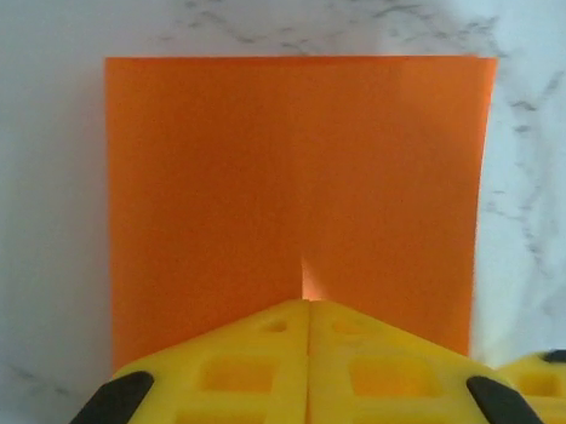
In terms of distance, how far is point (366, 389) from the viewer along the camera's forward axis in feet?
0.238

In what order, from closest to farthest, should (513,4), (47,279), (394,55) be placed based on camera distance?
(47,279)
(394,55)
(513,4)

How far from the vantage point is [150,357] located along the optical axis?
0.231 feet

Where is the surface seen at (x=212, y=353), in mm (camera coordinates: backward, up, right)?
(-72, -21, -10)

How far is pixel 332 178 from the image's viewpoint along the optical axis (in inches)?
3.85

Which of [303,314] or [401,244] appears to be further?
[401,244]

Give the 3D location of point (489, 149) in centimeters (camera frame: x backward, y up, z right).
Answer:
(-12.6, 1.7, 5.6)

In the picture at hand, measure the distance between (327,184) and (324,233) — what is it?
0.40 inches

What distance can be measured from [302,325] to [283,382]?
17mm

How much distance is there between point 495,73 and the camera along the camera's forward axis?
12.1 centimetres

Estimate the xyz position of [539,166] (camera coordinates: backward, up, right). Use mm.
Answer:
(-143, 14, 80)

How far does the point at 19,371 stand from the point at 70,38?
47 mm

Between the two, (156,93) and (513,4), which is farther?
(513,4)

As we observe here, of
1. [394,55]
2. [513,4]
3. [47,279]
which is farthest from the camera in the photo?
[513,4]

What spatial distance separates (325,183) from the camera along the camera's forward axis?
9.7 centimetres

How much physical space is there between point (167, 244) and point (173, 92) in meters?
0.025

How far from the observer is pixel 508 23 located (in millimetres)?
120

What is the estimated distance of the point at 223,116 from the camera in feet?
0.265

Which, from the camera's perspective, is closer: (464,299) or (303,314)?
(303,314)

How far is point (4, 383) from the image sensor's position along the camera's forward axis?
0.227 feet

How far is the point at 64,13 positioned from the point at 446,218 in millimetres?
102

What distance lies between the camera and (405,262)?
0.120 m

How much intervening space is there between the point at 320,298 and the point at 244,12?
6.0cm
